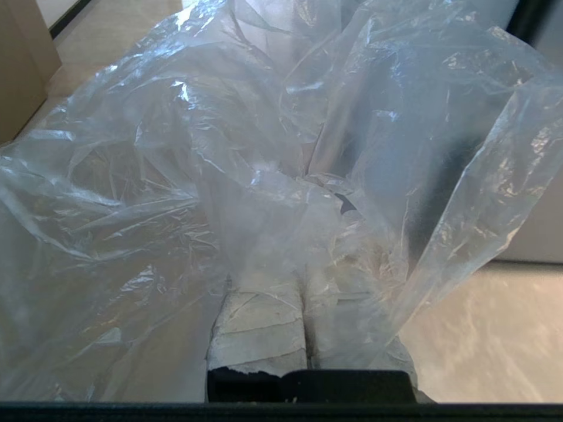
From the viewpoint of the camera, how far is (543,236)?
0.818m

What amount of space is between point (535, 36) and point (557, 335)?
0.590m

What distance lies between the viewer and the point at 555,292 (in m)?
0.858

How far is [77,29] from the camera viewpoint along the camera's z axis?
1.757m

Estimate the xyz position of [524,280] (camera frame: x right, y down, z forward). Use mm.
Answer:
(539, 155, 875)

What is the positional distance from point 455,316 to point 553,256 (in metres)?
0.274

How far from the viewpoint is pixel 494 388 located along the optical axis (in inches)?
28.05

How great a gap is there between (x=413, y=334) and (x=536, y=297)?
0.299 m

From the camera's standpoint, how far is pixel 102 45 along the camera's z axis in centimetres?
164.2

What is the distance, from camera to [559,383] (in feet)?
2.381

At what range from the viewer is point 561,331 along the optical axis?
0.796 metres

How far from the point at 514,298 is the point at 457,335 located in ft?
0.562

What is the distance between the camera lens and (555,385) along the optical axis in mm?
722

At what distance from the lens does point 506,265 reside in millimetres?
899

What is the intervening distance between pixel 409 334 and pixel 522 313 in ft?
0.841

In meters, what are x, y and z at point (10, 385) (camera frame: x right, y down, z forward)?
(-0.486, 0.315, 0.644)

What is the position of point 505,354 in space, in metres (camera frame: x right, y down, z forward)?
(0.431, 0.279, 0.757)
